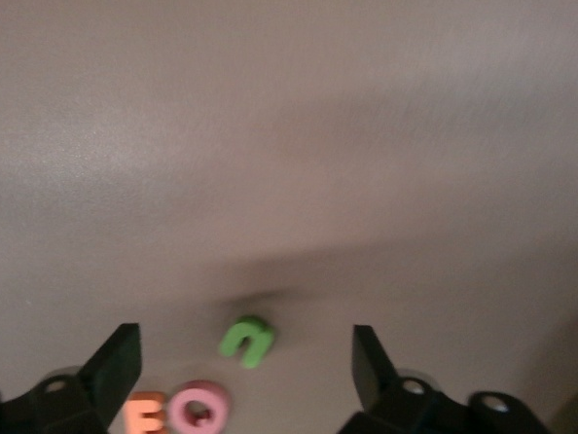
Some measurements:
Which half of the photo, left or right, would you crop off to keep the orange letter at x=145, y=415? Right.
Which side, left or right, should the arm veer to avoid clipping the pink letter at x=200, y=407? Right.
Would turning the camera right swing it away from or toward the pink letter at x=200, y=407? Away from.
